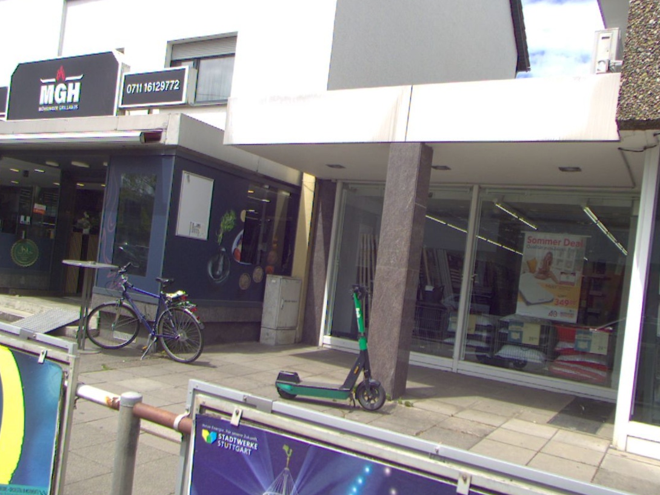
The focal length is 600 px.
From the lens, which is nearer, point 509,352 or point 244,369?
point 244,369

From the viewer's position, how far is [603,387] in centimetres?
801

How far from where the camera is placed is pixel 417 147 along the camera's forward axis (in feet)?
22.4

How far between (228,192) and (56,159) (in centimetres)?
305

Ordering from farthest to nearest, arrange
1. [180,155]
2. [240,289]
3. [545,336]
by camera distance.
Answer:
[240,289], [545,336], [180,155]

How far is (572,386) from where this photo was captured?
8.14 metres

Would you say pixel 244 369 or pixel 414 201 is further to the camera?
pixel 244 369

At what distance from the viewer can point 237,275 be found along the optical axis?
9.44 meters

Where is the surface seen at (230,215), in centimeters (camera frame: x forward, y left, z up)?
(919, 154, 46)

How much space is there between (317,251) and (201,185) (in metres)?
2.63

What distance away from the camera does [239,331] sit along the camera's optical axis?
31.6 feet

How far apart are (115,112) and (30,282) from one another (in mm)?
3913

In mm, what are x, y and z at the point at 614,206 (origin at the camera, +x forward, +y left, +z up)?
(8703, -4111, 570)

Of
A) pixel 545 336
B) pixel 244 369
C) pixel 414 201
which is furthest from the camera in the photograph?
pixel 545 336

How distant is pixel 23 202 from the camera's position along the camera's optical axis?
54.7ft

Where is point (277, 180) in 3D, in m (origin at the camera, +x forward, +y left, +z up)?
(10.07, 0.88, 1.08)

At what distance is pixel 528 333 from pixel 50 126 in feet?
26.4

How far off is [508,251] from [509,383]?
37.7 ft

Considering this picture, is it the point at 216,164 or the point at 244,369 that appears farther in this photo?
the point at 216,164

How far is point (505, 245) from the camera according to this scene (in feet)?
62.5

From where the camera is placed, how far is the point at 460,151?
7136 mm

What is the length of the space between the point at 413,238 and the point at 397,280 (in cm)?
50

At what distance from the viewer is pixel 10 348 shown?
292 inches
